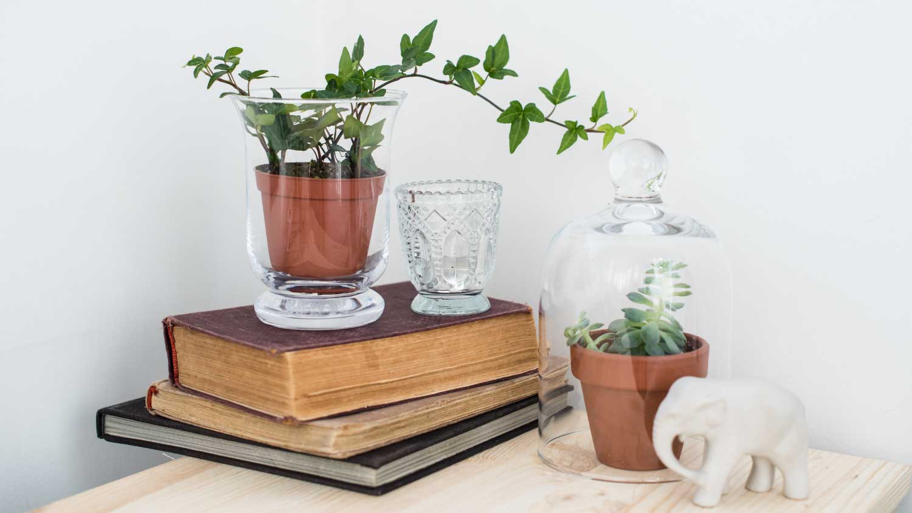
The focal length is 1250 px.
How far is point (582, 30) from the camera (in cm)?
89.3
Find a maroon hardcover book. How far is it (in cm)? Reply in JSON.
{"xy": [376, 359], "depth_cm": 75.9}
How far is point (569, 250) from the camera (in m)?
0.792
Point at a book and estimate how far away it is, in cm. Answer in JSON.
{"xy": [315, 467], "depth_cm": 73.0}
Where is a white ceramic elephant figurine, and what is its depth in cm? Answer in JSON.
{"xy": [734, 434], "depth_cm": 69.0}
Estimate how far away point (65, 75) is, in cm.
82.3
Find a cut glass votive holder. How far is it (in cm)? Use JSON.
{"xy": [449, 242], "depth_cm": 82.7}
